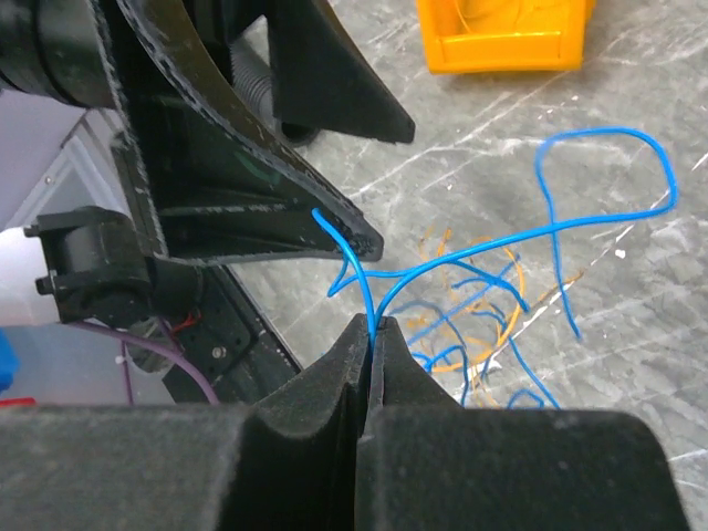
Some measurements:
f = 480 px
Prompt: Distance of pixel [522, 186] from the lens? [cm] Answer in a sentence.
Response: It's about 37.1cm away.

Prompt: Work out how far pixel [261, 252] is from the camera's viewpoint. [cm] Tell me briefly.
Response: About 18.8cm from the camera.

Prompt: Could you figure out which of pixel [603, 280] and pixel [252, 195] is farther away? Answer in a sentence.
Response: Pixel [603, 280] is the farther one.

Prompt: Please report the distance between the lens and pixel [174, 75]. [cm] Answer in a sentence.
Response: It's roughly 13.5cm from the lens.

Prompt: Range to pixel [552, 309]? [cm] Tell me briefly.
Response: 34.8cm from the camera.

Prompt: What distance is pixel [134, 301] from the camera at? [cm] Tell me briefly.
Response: Estimated at 39.9cm.

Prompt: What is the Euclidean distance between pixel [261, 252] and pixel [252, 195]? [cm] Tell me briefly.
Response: ~2.4cm

